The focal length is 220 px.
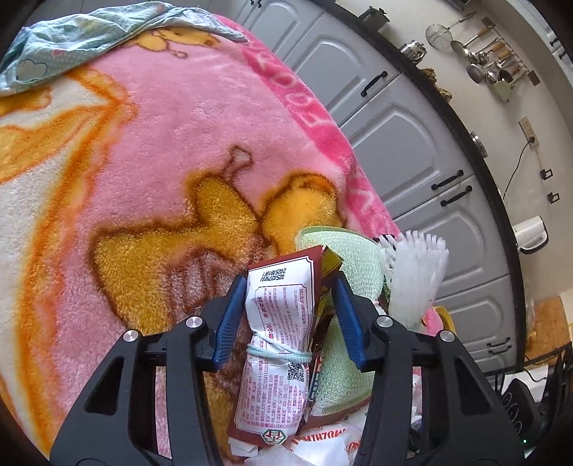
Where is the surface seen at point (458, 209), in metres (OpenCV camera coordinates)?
(0.562, -0.060, 0.559)

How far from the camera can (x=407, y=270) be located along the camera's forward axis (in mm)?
130

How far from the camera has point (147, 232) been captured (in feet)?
0.353

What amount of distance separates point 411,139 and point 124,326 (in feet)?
2.546

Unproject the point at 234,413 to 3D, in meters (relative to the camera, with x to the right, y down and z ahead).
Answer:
(-0.030, 0.107, 0.091)

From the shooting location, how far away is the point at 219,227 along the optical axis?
136 millimetres

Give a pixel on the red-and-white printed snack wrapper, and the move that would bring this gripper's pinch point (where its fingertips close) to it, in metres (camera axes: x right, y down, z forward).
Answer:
(279, 333), offset (-0.003, 0.016, -0.033)

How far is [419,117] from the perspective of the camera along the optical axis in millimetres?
533

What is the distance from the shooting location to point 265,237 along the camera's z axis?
152 mm

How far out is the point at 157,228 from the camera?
112 millimetres

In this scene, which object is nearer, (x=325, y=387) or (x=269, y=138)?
(x=325, y=387)

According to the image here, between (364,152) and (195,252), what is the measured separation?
740mm

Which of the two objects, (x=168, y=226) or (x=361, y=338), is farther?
(x=168, y=226)

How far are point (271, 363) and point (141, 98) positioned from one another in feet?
0.701

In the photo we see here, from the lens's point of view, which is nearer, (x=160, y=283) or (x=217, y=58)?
(x=160, y=283)

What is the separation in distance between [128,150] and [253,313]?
13.2 centimetres

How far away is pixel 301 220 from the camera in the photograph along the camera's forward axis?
171 mm

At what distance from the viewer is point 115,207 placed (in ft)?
0.328
